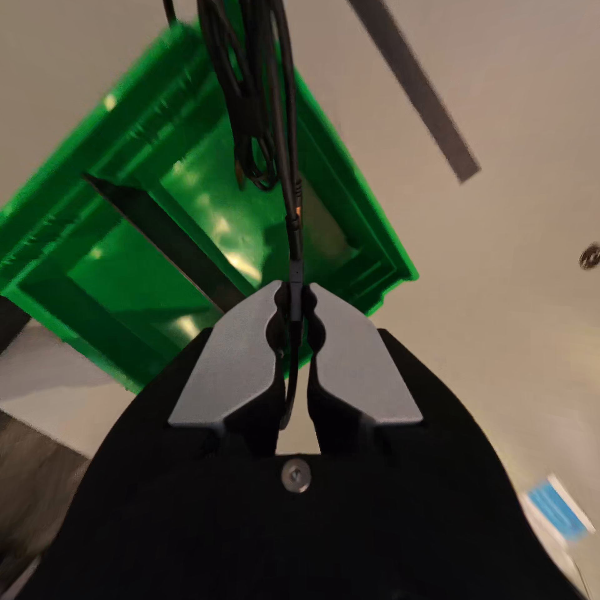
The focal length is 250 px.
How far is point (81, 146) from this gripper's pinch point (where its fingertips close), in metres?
0.157

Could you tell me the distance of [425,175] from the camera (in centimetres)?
26.6

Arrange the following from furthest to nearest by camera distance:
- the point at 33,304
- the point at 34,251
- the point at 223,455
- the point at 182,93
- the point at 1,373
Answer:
the point at 1,373 > the point at 33,304 > the point at 34,251 > the point at 182,93 > the point at 223,455

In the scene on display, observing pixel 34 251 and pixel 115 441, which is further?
pixel 34 251

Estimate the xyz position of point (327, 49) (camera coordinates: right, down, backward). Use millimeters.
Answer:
(25, -223, -224)

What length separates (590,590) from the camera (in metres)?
0.620

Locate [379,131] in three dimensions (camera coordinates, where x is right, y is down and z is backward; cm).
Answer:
(7.9, -16.7, -24.9)

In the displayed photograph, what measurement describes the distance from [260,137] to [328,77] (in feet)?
0.513

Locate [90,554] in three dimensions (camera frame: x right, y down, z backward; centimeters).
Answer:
(-3.4, 4.1, -4.1)

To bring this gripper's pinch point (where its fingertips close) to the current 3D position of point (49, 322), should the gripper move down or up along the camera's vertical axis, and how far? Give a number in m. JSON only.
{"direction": "down", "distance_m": 0.028}

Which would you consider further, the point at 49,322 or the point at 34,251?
the point at 49,322

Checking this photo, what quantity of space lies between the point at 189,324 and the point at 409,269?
0.802 ft

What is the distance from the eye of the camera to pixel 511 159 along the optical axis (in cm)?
26.8

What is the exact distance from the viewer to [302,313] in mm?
127

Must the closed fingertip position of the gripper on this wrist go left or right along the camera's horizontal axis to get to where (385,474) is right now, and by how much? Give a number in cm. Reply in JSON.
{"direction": "right", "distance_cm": 1.8}

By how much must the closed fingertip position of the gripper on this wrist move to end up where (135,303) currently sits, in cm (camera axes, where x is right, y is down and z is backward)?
(-18.3, 1.1, -13.7)

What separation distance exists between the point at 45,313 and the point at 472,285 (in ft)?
1.509

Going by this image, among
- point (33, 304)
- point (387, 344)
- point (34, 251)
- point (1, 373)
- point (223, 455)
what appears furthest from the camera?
point (1, 373)

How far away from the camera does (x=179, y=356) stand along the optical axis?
0.083 metres

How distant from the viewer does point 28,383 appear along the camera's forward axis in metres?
0.307

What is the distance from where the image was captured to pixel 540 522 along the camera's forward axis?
0.520 metres

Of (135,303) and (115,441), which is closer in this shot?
(115,441)

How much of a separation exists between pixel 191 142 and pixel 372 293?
211 mm

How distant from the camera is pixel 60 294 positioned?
251mm

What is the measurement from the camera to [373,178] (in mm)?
264

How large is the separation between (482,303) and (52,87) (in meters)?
0.512

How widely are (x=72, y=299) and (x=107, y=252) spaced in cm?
5.8
